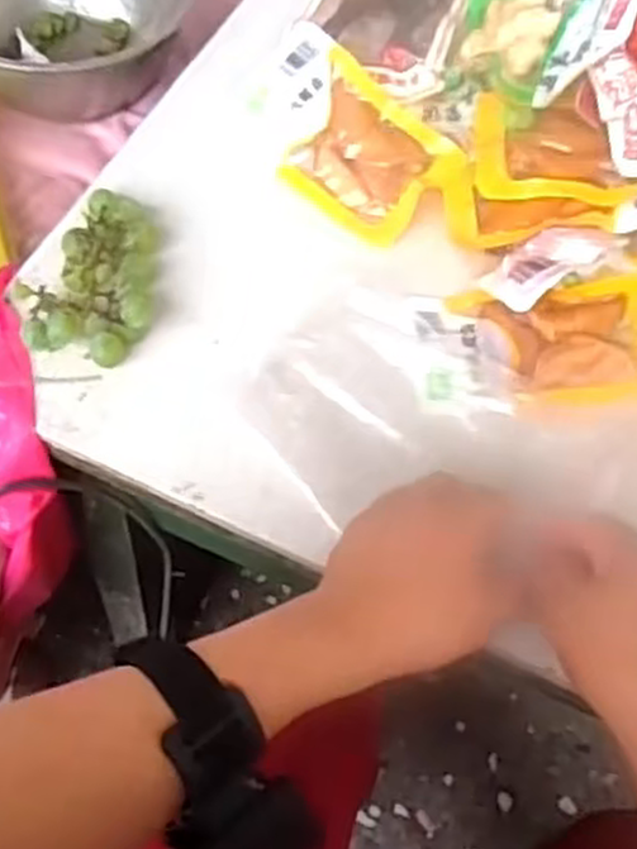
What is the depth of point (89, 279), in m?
0.528
